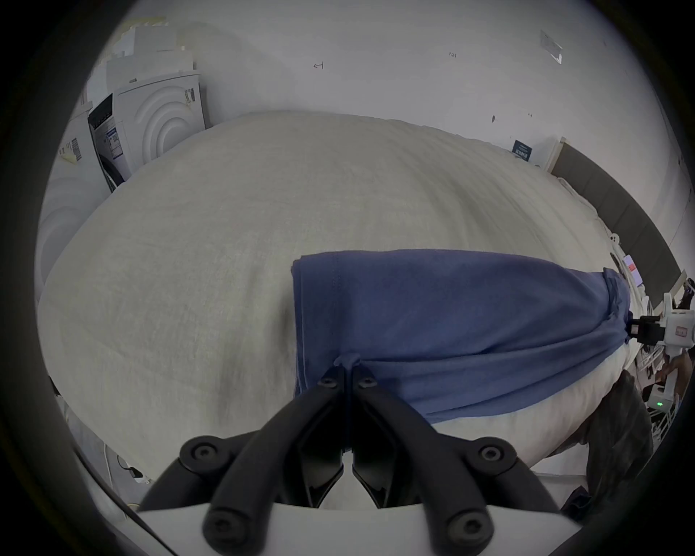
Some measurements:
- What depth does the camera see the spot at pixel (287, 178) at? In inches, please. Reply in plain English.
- The range from the camera to the spot at pixel (287, 178) is 9.7 in.
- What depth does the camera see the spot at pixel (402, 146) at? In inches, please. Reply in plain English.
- The range from the camera to the spot at pixel (402, 146) is 15.4 in.
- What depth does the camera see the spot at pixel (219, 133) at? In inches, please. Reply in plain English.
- The range from the camera to the spot at pixel (219, 133) is 18.0 in.
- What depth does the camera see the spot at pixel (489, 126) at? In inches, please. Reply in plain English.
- The range from the camera to the spot at pixel (489, 126) is 30.5 in.
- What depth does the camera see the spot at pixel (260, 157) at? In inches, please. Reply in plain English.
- The range from the camera to the spot at pixel (260, 157) is 11.6 in.
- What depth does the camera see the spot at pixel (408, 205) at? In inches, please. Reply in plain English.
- The range from the camera to the spot at pixel (408, 205) is 9.1 in.
